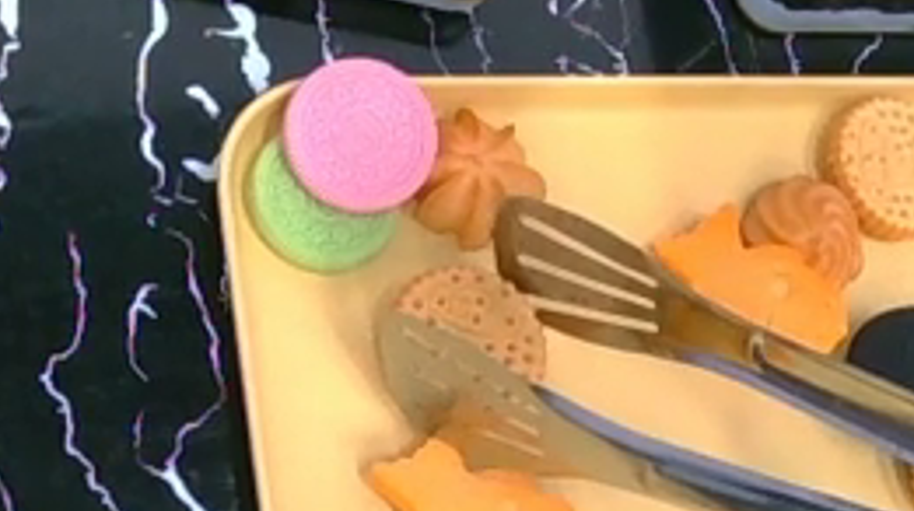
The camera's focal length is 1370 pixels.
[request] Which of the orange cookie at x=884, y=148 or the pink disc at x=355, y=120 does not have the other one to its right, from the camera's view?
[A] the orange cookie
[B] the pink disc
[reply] [A] the orange cookie
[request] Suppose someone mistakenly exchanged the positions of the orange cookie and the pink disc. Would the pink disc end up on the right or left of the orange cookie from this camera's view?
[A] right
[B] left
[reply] [A] right
